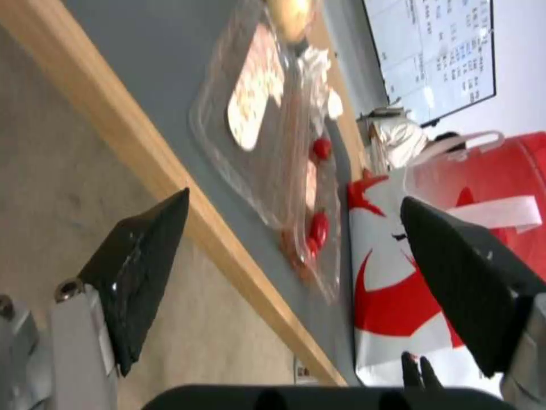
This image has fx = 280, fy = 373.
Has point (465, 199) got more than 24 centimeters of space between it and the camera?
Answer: yes
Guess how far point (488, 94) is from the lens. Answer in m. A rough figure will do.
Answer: About 2.77 meters.
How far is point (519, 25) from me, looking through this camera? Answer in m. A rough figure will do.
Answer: The depth is 2.39 meters.
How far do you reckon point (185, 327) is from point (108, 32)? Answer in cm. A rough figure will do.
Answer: Looks like 100 centimeters.
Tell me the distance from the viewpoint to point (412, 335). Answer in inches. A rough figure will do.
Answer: It's 14 inches away.
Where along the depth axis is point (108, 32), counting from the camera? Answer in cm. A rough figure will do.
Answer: Depth: 14 centimeters.
